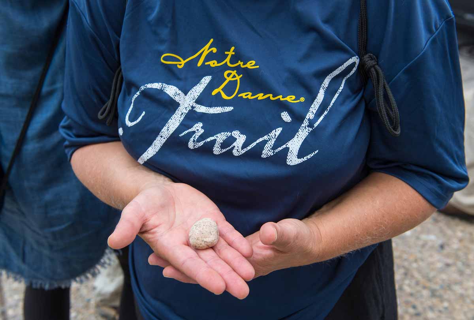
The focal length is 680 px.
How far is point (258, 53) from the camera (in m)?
0.732
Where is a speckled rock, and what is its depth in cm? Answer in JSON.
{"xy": [204, 234], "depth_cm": 73.3}
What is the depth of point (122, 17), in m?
0.773
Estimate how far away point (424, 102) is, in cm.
73.3
